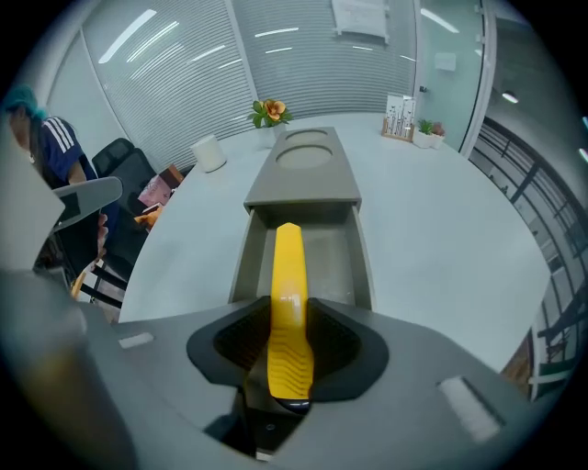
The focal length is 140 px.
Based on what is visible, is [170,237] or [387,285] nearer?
[387,285]

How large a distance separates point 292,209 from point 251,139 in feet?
1.74

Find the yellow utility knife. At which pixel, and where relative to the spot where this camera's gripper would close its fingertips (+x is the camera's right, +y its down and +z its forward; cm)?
(288,293), offset (0.3, -0.3, 0.1)

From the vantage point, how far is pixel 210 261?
0.18 m

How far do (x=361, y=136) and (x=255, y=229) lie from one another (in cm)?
44.5

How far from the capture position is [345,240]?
6.24 inches

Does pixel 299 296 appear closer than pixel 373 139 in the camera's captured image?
Yes

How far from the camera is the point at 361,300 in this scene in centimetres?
10.0

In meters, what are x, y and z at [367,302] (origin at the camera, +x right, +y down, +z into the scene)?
(0.054, 0.050, 0.086)

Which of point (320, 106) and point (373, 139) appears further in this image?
point (320, 106)

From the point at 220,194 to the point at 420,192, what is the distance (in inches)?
15.55

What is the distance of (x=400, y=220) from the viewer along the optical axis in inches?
6.53

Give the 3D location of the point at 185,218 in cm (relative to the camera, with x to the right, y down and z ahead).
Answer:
(-23.5, -3.2, 26.0)

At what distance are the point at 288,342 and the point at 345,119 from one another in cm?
75.3

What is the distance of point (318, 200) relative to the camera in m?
0.13

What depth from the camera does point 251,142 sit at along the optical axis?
0.47m

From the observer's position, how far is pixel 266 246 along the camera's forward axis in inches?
6.81

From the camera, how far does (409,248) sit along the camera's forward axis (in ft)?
0.46
